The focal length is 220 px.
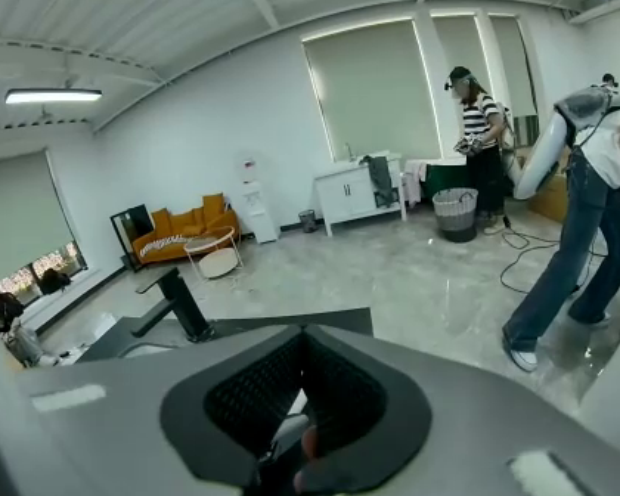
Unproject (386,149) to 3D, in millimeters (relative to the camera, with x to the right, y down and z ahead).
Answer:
(981, -1231, 2577)

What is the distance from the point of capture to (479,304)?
45.02 inches

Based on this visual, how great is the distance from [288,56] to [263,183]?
1692 mm

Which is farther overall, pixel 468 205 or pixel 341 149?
pixel 341 149

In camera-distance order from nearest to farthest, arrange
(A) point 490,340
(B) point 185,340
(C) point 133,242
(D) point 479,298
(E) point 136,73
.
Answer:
(B) point 185,340, (A) point 490,340, (D) point 479,298, (E) point 136,73, (C) point 133,242

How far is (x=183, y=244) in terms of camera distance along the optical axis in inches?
108.03

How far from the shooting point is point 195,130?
2.617 meters

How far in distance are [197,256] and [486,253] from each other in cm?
328.3

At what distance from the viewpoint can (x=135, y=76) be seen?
5.916ft

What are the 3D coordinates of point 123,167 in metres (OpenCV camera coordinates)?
(-3.192, -1.268, 2.948)

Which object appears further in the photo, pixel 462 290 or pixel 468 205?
pixel 468 205

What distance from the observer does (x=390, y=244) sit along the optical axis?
207.8cm

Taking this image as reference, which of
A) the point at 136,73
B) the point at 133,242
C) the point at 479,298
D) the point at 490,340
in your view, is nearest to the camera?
the point at 490,340

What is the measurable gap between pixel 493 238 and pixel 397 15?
2.803 meters

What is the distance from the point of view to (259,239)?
293.5 centimetres

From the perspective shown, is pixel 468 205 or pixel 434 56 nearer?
pixel 468 205

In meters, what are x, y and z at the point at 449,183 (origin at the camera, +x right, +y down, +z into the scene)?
(1.394, -0.603, 1.945)

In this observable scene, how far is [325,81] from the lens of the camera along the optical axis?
226.7 centimetres

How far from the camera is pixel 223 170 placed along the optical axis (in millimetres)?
2844

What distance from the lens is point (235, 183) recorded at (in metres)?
2.916

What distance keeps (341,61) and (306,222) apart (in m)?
2.094

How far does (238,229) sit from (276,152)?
1232 mm

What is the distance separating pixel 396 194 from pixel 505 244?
1209 mm
